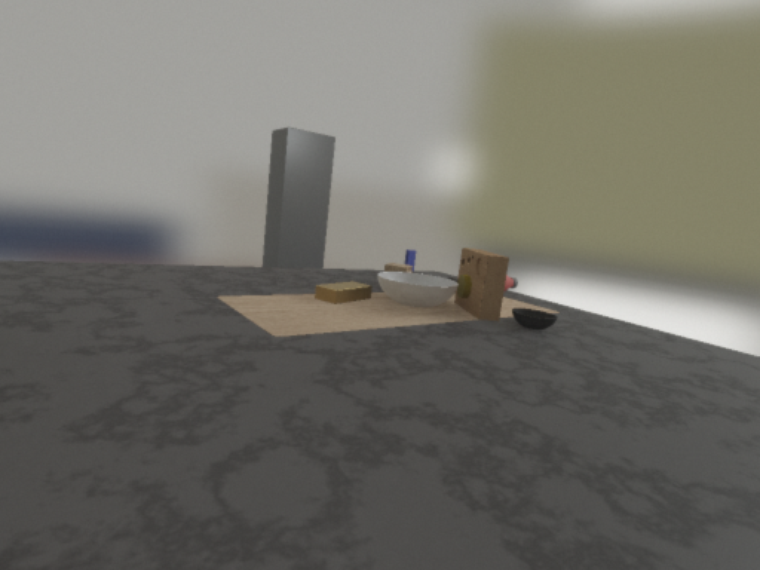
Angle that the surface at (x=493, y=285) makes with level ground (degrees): 90
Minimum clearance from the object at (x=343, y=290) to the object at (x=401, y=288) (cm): 1.5
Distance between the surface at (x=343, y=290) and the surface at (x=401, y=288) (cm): 10.8
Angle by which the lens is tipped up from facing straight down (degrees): 81
